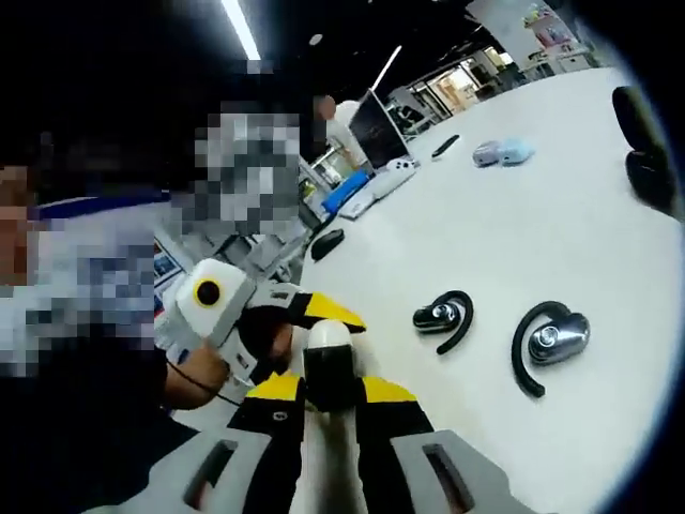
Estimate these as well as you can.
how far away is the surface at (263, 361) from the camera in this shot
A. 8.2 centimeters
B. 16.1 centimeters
B
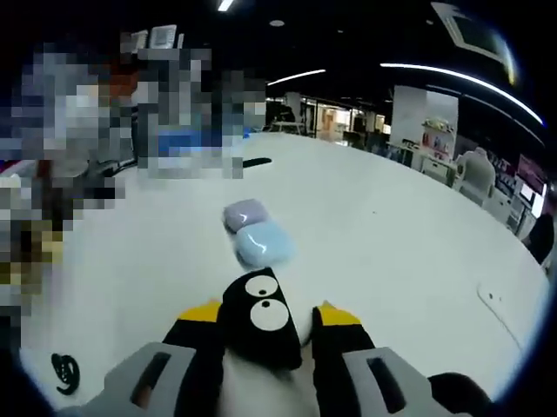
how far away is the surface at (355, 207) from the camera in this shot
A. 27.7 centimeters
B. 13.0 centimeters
A
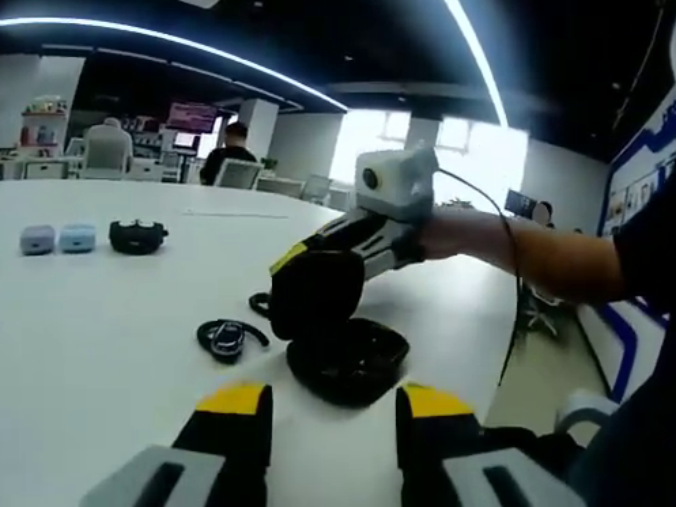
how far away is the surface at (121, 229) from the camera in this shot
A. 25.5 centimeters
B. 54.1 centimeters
A
